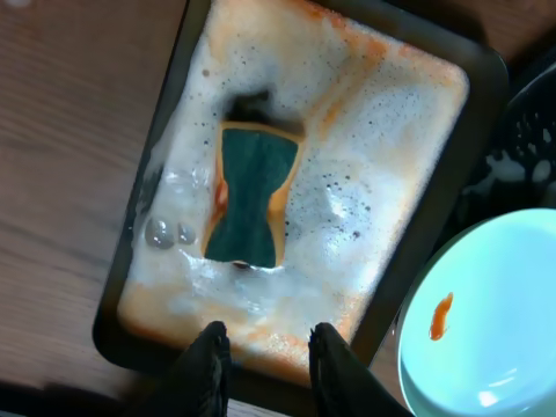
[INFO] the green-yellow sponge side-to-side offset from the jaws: left: 1.2 cm
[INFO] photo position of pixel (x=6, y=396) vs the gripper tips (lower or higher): lower
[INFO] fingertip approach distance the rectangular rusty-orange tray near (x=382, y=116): 18.0 cm
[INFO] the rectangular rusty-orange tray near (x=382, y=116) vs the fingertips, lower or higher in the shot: higher
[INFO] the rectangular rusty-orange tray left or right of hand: right
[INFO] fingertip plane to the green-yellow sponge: 14.5 cm
